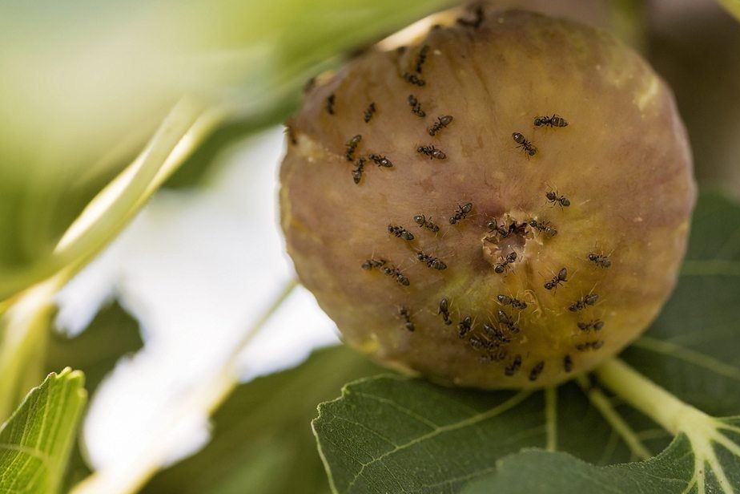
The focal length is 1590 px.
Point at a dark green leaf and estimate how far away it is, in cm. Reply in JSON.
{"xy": [440, 446], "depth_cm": 19.6}
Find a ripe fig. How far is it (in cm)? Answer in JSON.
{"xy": [491, 200], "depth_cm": 18.0}
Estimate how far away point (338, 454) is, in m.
0.186
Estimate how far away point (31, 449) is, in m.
0.195
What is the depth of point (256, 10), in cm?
13.4
